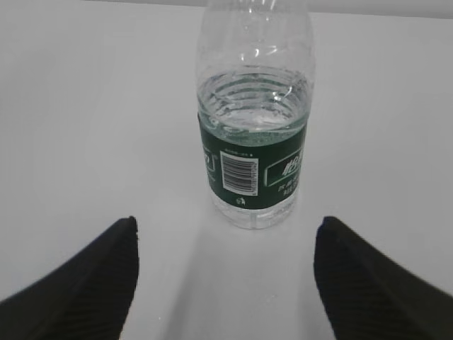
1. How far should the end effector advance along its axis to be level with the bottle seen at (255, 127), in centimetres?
5.8 cm more.
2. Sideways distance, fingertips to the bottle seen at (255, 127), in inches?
Close to 0.6 in to the right.
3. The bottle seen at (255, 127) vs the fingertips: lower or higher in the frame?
In the frame, the bottle seen at (255, 127) appears higher than the fingertips.
